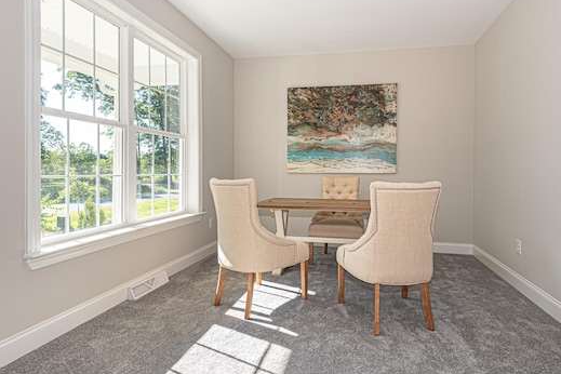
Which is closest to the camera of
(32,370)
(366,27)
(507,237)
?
(32,370)

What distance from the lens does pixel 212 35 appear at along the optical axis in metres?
3.92

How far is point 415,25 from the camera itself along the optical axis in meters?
3.50

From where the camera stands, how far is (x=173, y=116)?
11.4ft

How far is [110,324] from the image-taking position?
220 cm

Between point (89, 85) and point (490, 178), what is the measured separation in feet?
12.7

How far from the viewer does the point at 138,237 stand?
2773 millimetres

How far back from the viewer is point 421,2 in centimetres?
302

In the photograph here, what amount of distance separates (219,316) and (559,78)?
2876 mm

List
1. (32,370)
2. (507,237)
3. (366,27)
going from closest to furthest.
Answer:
1. (32,370)
2. (507,237)
3. (366,27)

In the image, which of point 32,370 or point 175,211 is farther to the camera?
point 175,211

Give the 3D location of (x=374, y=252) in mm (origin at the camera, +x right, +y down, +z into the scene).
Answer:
(589, 406, 2010)

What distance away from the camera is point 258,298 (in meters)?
2.63

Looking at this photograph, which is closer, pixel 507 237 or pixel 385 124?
pixel 507 237

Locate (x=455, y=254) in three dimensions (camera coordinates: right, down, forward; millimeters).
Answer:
(2206, 848, 4018)

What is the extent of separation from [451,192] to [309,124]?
204 cm

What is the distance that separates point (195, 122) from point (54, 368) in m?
2.56

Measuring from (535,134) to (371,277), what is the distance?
1.81 metres

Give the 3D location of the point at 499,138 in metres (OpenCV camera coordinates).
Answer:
(2.22, -0.49, 3.20)

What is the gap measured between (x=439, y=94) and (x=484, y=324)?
294cm

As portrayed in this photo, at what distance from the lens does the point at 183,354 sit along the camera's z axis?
1833 millimetres

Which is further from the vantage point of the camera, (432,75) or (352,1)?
(432,75)

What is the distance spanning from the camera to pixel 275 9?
325 cm
